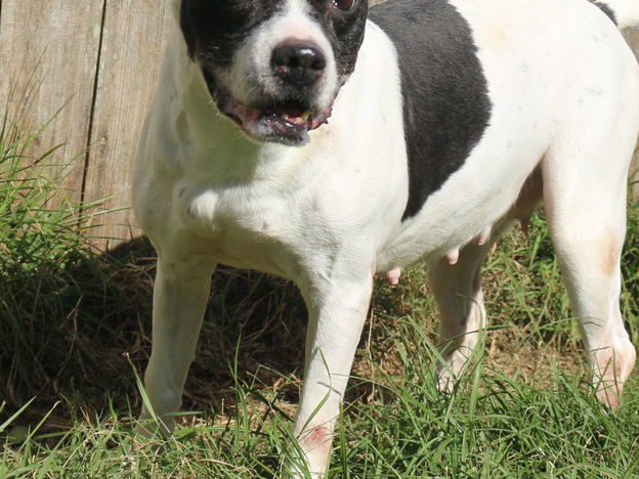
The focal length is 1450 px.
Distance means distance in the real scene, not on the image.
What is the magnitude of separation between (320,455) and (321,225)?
19.0 inches

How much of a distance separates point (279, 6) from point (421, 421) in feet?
3.08

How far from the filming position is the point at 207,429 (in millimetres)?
3247

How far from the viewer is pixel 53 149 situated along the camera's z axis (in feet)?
13.4

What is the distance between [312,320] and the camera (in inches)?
127

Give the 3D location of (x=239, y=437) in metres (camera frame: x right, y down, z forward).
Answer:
(-0.17, 0.42, 3.14)

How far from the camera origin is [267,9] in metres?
2.91

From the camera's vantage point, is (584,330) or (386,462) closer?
(386,462)

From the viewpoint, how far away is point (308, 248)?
311 centimetres

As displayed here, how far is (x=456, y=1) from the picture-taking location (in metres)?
3.69

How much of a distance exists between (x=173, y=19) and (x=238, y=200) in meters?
0.47

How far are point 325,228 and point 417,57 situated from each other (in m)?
0.58

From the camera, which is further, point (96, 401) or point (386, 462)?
point (96, 401)

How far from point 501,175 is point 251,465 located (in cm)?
97

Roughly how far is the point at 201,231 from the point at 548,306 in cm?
149

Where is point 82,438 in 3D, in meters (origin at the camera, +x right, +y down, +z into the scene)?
(-0.53, 0.44, 3.29)

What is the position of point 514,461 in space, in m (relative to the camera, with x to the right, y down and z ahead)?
(0.41, 0.47, 3.11)

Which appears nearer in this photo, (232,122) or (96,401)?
(232,122)

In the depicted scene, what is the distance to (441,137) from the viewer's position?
3384 mm

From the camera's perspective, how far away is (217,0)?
2.94 meters

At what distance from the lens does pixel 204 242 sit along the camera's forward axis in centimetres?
323
